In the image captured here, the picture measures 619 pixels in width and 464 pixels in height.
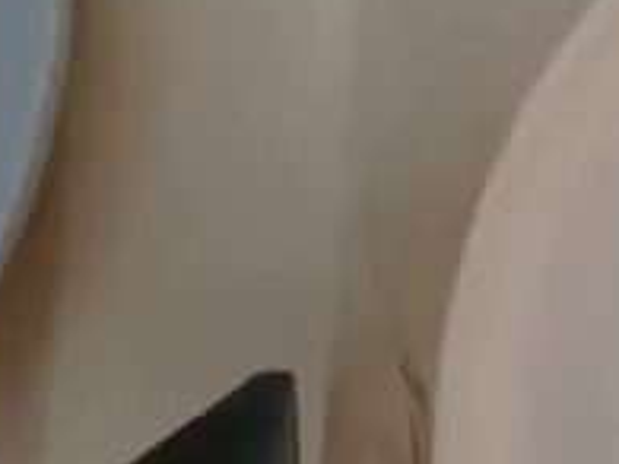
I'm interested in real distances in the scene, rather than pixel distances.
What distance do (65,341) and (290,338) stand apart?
3.3 cm

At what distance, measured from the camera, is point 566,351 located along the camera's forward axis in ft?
0.477

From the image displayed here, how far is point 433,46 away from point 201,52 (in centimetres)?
3.3

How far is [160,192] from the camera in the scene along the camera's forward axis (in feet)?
0.497

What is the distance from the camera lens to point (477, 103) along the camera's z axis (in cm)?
14.6

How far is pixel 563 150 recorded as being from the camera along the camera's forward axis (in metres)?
0.145

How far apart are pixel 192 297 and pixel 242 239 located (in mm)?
11

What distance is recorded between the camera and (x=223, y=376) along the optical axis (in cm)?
15.1

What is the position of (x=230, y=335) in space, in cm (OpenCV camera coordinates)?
(-1.1, 1.5, 15.1)

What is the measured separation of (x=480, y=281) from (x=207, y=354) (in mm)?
41

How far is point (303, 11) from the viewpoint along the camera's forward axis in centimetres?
14.9

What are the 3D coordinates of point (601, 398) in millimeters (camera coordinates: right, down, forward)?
(42, 24, 145)

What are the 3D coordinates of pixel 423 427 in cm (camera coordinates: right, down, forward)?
(1.7, 2.8, 14.7)

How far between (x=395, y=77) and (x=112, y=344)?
56 millimetres

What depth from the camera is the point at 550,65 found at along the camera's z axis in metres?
0.145

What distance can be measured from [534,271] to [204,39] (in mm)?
58

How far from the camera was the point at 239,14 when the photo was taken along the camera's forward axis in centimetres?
15.0

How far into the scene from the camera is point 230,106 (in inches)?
5.91
